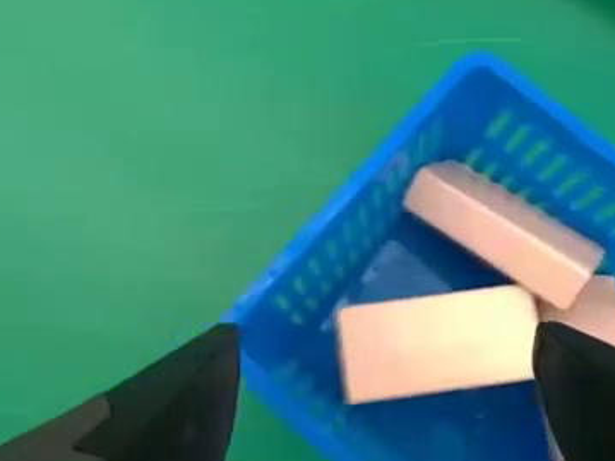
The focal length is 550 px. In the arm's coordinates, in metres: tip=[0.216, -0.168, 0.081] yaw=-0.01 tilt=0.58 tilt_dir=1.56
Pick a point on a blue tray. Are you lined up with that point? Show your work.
Blue tray: pixel (295, 324)
Spot straight below the gripper: (367, 351)
Error right in the picture ~ -0.021 m
Error up in the picture ~ 0.008 m
Picture right, in the arm's axes = (cos(yaw), sin(yaw)) = (cos(-0.01), sin(-0.01)) = (1.000, -0.010)
Picture up, in the arm's axes = (-sin(yaw), cos(yaw)) = (0.010, 1.000)
Move = error right * picture right + error up * picture up = -0.021 * (1.000, -0.010) + 0.008 * (0.010, 1.000) = (-0.021, 0.008) m
Goal = tip + move = (0.216, -0.168) + (-0.021, 0.008) = (0.195, -0.160) m
Distance to move = sqrt((-0.021)**2 + 0.008**2) = 0.022 m
Lined up (within 0.02 m)? 0.022 >= 0.02, so no
